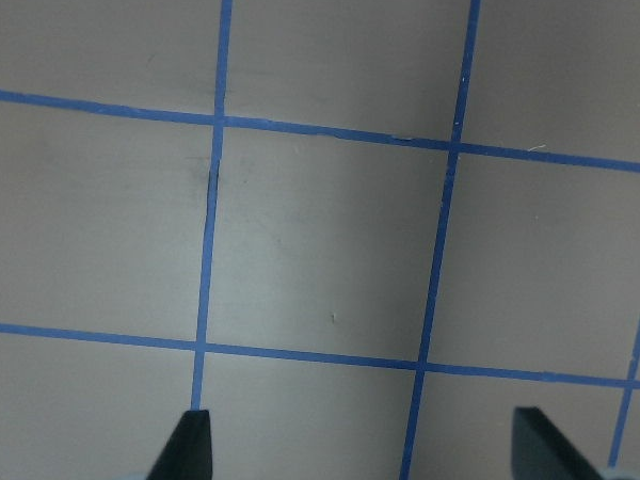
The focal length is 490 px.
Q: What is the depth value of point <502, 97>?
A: 0.502 m
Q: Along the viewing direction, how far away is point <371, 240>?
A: 0.519 m
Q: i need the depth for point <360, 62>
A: 0.491 m
